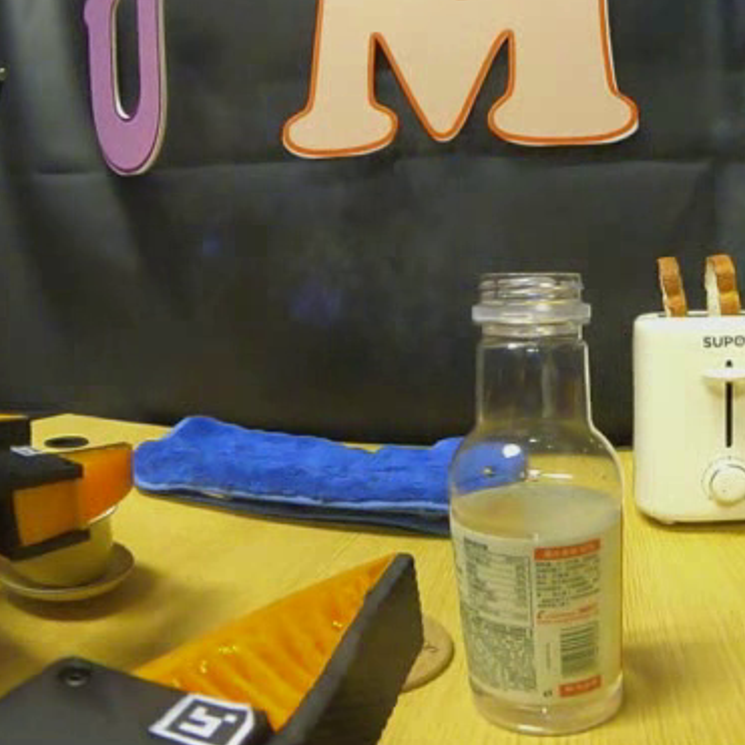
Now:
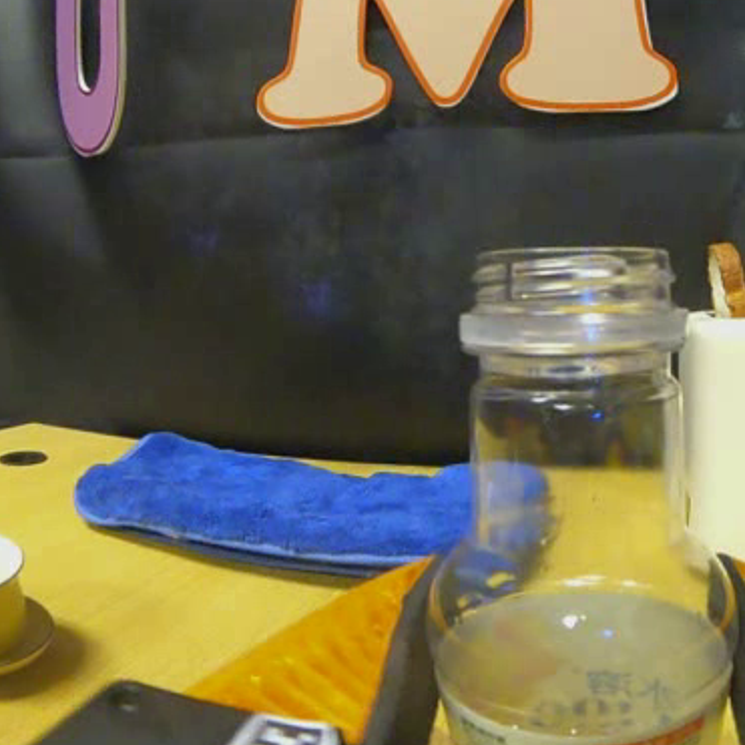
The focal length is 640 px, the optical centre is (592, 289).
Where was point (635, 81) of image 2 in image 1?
[602, 118]
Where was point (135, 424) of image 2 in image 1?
[166, 413]
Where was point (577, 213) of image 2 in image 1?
[553, 230]
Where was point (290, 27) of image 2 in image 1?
[309, 69]
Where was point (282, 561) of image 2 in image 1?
[310, 510]
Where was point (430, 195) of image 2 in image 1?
[430, 215]
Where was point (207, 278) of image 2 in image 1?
[237, 283]
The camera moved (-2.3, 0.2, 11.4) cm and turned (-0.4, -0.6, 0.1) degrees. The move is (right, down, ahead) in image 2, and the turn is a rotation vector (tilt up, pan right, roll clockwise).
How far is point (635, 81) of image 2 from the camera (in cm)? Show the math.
Same point in image 1: (602, 118)
Lens distortion: too large to triangulate
Estimated depth ≈ 57.0 cm
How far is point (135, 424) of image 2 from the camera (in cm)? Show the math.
Same point in image 1: (166, 413)
Lens distortion: too large to triangulate
Estimated depth ≈ 58.1 cm
